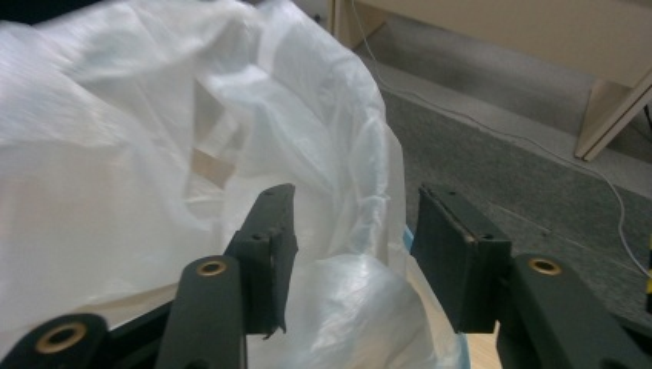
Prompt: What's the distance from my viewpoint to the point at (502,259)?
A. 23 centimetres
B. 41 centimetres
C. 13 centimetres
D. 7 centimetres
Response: D

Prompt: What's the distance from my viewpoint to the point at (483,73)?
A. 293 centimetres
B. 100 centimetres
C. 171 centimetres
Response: C

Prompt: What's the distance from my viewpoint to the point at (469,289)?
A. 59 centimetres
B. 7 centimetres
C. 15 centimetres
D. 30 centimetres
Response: B

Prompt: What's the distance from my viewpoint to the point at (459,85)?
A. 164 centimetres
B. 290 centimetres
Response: A

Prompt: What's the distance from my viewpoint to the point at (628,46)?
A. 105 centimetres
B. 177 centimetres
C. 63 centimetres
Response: A

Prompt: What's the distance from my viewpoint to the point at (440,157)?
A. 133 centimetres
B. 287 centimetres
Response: A

